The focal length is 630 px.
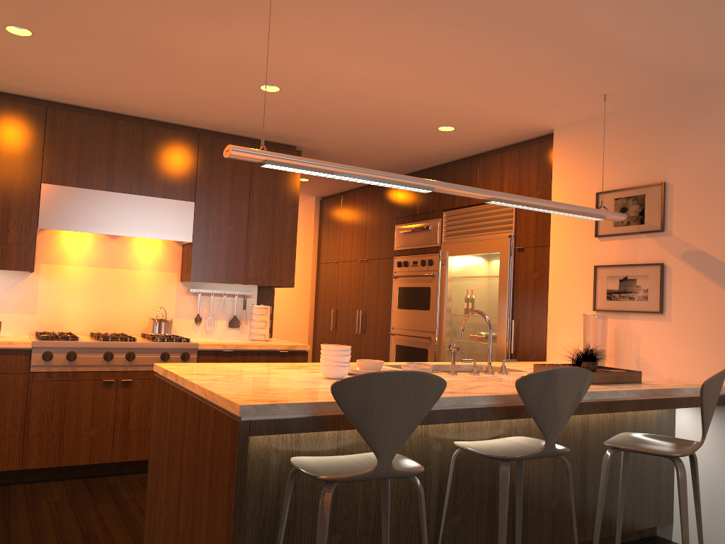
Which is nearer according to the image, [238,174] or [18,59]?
[18,59]

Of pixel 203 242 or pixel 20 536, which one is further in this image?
pixel 203 242

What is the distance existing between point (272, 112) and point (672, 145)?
2.63 meters

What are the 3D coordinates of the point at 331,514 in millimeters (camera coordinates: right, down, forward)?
(-122, 959, 2483)

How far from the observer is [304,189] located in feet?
24.5

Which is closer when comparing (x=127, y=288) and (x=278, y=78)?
(x=278, y=78)

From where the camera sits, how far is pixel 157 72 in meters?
3.79

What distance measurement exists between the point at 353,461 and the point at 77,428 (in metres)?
2.62

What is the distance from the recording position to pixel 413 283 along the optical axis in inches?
237

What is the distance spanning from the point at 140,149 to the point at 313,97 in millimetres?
1503

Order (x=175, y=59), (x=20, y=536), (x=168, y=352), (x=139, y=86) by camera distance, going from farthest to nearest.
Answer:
(x=168, y=352)
(x=139, y=86)
(x=175, y=59)
(x=20, y=536)

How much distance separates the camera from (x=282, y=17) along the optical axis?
297cm

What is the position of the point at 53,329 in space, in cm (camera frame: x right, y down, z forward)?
(-230, 42, 468)

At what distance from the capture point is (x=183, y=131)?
16.1 ft

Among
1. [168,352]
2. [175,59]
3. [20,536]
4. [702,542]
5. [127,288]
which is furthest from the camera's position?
[127,288]

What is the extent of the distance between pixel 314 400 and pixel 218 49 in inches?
84.8

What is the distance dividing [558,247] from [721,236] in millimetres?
1161

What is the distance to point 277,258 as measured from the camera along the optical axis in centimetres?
527

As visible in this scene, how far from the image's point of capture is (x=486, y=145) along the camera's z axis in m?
5.09

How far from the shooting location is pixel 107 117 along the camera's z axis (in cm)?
462

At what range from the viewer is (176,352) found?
4.48m

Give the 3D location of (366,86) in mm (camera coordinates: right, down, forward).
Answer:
(24, -1140, 3851)

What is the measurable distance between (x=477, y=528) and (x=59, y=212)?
3486 millimetres
